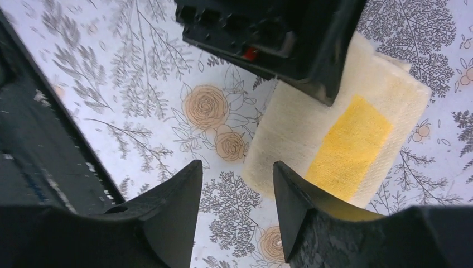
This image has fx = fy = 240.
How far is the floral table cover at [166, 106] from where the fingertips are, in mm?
104 mm
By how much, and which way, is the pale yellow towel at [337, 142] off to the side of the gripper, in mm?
right 78 mm
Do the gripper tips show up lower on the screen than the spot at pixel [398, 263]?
no
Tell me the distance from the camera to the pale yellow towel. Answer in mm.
189 mm
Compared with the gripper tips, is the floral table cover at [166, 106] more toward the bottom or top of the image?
top
